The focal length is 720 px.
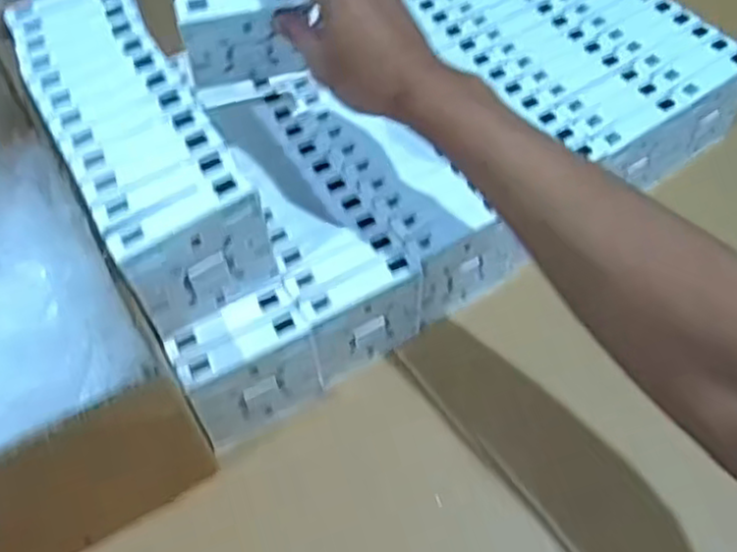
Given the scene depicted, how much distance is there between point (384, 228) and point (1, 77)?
0.312 meters

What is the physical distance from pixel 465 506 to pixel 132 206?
0.280 metres

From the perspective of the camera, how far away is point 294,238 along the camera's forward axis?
503 millimetres

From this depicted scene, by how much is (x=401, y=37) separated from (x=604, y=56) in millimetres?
256

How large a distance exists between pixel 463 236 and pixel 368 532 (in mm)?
208

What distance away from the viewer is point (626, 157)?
55.9 centimetres

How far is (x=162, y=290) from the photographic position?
42.0 centimetres

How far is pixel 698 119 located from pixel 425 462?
0.361 metres

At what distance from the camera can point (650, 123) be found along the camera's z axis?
1.811 ft

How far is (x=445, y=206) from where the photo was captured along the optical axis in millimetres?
512

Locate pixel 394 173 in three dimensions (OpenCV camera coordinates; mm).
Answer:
(19, -77, 536)

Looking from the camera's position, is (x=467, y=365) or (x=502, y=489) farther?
(x=467, y=365)

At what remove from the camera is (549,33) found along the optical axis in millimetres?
617

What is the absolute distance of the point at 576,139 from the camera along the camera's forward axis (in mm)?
542

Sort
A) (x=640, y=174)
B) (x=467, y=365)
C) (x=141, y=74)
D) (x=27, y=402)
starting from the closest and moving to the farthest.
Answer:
(x=27, y=402)
(x=141, y=74)
(x=467, y=365)
(x=640, y=174)

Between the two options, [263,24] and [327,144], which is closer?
[263,24]

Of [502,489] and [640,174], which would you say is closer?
[502,489]

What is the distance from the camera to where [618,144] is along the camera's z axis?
21.39 inches

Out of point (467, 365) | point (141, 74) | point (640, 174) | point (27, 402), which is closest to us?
point (27, 402)

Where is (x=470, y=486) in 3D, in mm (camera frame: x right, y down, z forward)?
(67, 140, 474)

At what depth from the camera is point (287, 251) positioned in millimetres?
495

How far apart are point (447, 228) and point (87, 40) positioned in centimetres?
28.0

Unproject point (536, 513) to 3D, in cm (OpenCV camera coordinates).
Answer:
(11.0, 15.5, 46.8)
